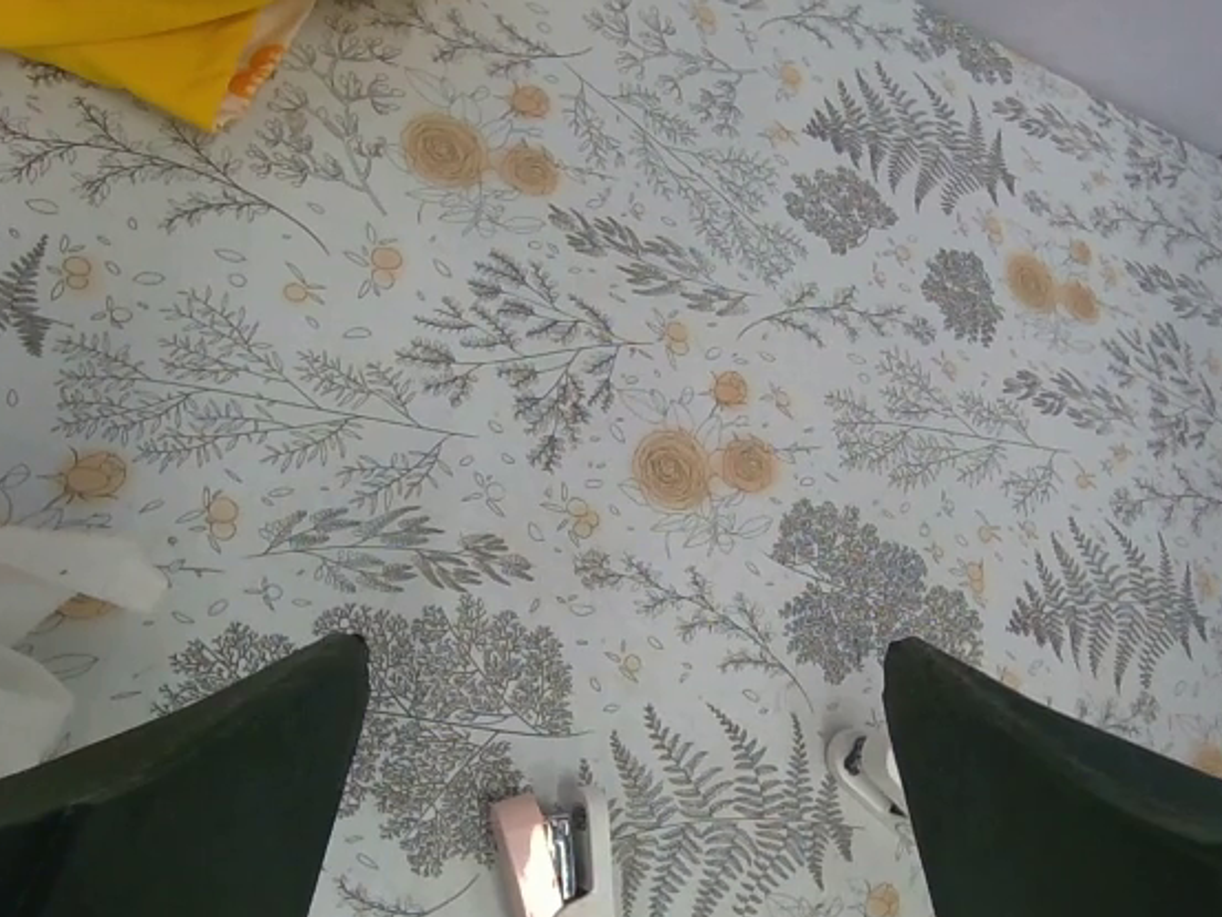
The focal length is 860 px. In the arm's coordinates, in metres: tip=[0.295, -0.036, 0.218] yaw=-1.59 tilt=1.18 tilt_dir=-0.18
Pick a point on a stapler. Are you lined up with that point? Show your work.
Stapler: at (555, 856)
Where the gripper would land, going straight down: (428, 722)
Error right in the picture ~ 0.046 m
Error up in the picture ~ -0.048 m
Picture right, in the arm's axes = (cos(yaw), sin(yaw)) = (cos(-1.59), sin(-1.59)) = (-0.019, -1.000)
Picture up, in the arm's axes = (-sin(yaw), cos(yaw)) = (1.000, -0.019)
Move = error right * picture right + error up * picture up = 0.046 * (-0.019, -1.000) + (-0.048) * (1.000, -0.019) = (-0.049, -0.045) m
Target = tip + move = (0.295, -0.036) + (-0.049, -0.045) = (0.246, -0.081) m
Distance to move = sqrt((-0.049)**2 + (-0.045)**2) = 0.067 m
Lined up (within 0.02 m)? 0.067 >= 0.02, so no
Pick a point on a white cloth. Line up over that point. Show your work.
White cloth: at (1, 712)
Where the gripper would land, going straight down: (428, 722)
Error right in the picture ~ -0.129 m
Error up in the picture ~ -0.004 m
Picture right, in the arm's axes = (cos(yaw), sin(yaw)) = (cos(-1.59), sin(-1.59)) = (-0.019, -1.000)
Picture up, in the arm's axes = (-sin(yaw), cos(yaw)) = (1.000, -0.019)
Move = error right * picture right + error up * picture up = -0.129 * (-0.019, -1.000) + (-0.004) * (1.000, -0.019) = (-0.002, 0.129) m
Target = tip + move = (0.295, -0.036) + (-0.002, 0.129) = (0.293, 0.093) m
Distance to move = sqrt((-0.002)**2 + 0.129**2) = 0.129 m
Lined up to begin with (within 0.02 m)? 0.129 >= 0.02, so no
